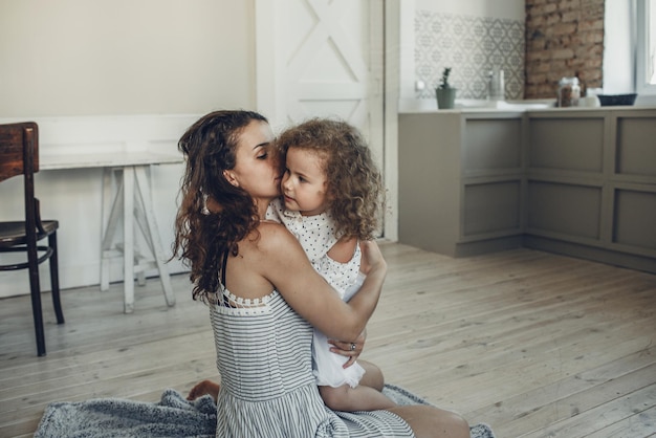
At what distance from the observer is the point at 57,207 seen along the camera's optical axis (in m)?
3.74

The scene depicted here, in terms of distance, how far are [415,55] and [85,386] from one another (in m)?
3.38

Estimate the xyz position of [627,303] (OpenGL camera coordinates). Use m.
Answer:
(1.47, -0.41, -3.36)

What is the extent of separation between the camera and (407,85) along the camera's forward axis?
4.87 meters

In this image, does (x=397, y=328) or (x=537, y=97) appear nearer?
(x=397, y=328)

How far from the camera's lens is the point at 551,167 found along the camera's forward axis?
4.53 meters

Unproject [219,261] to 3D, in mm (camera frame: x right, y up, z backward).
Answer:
(-222, -87, -1402)

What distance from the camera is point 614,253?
13.6 ft

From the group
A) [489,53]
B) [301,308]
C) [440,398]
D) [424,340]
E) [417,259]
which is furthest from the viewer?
[489,53]

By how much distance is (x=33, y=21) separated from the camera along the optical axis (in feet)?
11.7

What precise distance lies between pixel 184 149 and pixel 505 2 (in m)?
4.46

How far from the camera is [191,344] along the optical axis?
2.88 meters

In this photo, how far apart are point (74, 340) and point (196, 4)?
2070mm

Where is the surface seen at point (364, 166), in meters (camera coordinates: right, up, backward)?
(0.08, 0.11, -1.48)

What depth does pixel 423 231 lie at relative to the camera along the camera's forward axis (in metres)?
4.74

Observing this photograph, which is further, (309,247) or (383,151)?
(383,151)

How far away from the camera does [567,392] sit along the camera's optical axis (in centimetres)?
231

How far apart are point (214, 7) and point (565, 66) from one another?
2699 millimetres

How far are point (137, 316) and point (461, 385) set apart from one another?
1.65 meters

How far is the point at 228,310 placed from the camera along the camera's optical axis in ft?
4.66

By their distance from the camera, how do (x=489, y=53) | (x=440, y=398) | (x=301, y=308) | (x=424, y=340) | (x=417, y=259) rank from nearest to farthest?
(x=301, y=308), (x=440, y=398), (x=424, y=340), (x=417, y=259), (x=489, y=53)

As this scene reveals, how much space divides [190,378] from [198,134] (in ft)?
4.35

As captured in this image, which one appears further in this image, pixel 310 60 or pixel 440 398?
pixel 310 60
